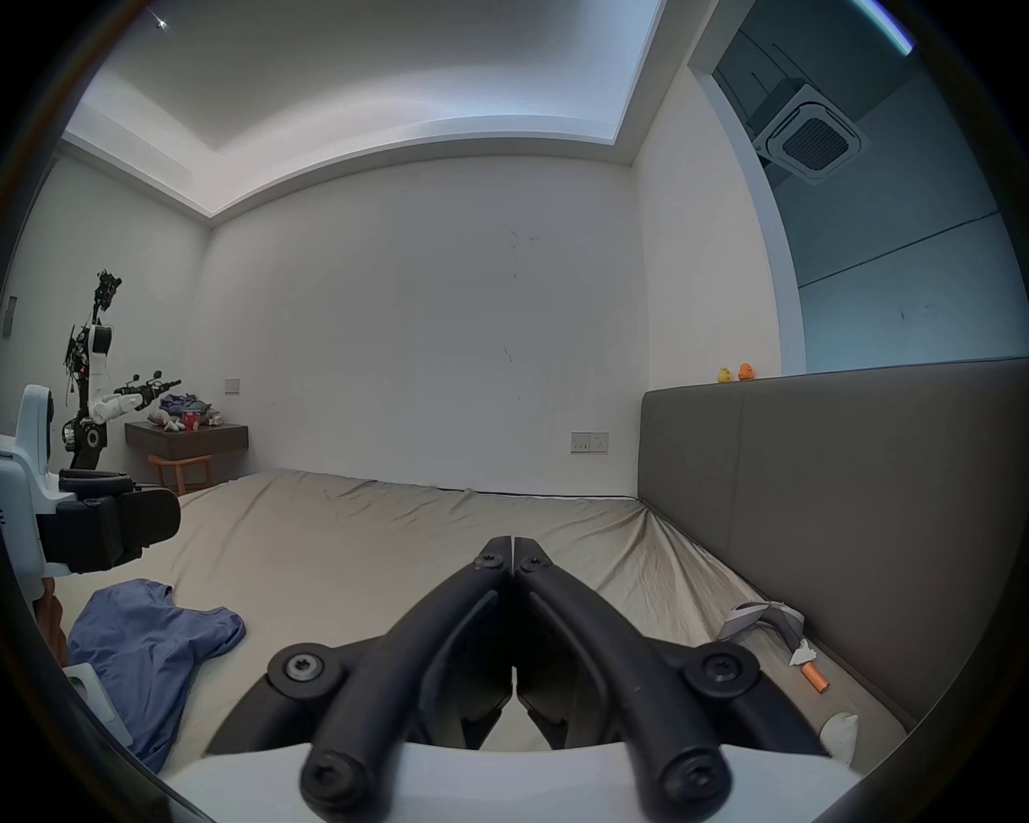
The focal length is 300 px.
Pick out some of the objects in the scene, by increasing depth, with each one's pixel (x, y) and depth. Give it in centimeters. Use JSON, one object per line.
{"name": "gray fabric item", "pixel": [329, 560], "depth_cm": 64.6}
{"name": "white wall socket", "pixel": [581, 442], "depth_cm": 139.2}

